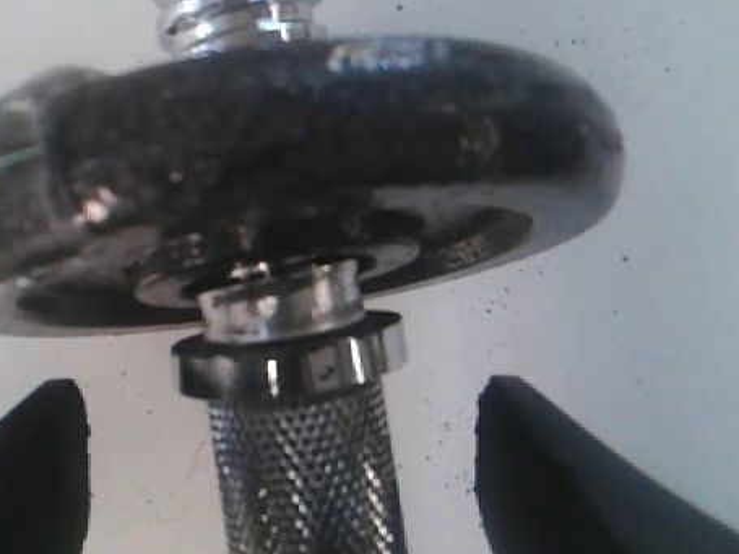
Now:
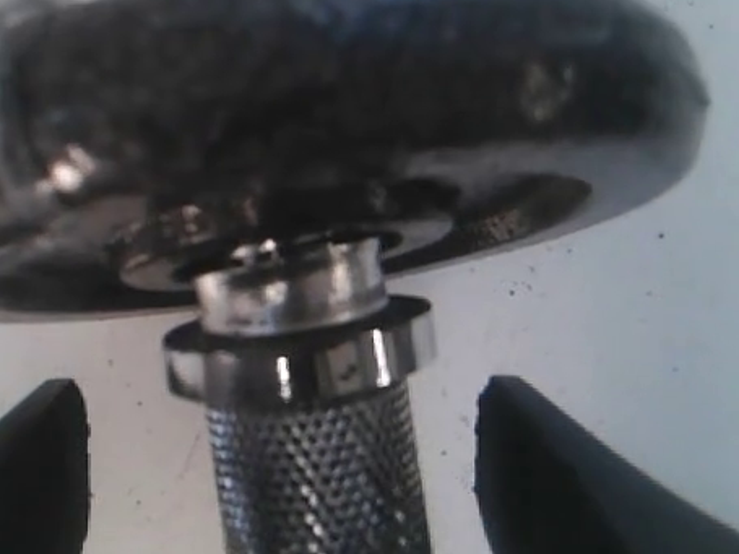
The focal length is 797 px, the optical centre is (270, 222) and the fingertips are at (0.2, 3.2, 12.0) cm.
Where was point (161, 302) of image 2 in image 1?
[170, 319]
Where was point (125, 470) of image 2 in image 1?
[136, 473]
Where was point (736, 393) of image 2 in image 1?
[697, 402]
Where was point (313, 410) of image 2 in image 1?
[298, 406]
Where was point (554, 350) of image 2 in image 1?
[528, 362]
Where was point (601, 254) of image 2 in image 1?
[569, 275]
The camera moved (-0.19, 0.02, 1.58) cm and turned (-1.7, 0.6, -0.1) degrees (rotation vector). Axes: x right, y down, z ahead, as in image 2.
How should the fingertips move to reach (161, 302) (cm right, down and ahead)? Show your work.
Match in image 1: (170, 319)
Lens distortion: small
Without the rotation = (170, 319) rotated by (1.7, -0.6, 0.1) degrees = (162, 295)
Parallax in y = 295 - 302 = -7 px, too small to triangulate
Depth ≈ 11.7 cm
Right of the camera = (x - centre x) × depth / focal length = (161 - 270) × 11.7 / 797 = -1.6 cm
Down from the camera = (y - centre y) × depth / focal length = (302 - 222) × 11.7 / 797 = 1.2 cm
From the fingertips = (right, down, depth) - fingertips = (-1.6, 1.2, 11.7) - (0.2, 3.2, 12.0) = (-1.8, -2.0, -0.3) cm
Between the fingers? no
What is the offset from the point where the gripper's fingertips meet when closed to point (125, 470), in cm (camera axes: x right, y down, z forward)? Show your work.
Match in image 1: (136, 473)
Lens distortion: small
Without the rotation = (136, 473) rotated by (1.7, -0.6, 0.1) degrees = (128, 447)
Parallax in y = 447 - 470 = -23 px
Pixels from centre = 447 - 222 = 225 px
Depth = (focal length × move down - pixels from centre × move ahead) / parallax = (797 × 0.02 - 225 × 1.58) / (-23) = (15.94 - 355.5) / (-23) = -339.56 / (-23) = 14.8 cm
Right of the camera = (x - centre x) × depth / focal length = (125 - 270) × 14.8 / 797 = -2.7 cm
Down from the camera = (y - centre y) × depth / focal length = (470 - 222) × 14.8 / 797 = 4.6 cm
From the fingertips = (right, down, depth) - fingertips = (-2.7, 4.6, 14.8) - (0.2, 3.2, 12.0) = (-2.9, 1.4, 2.8) cm
Between the fingers? no
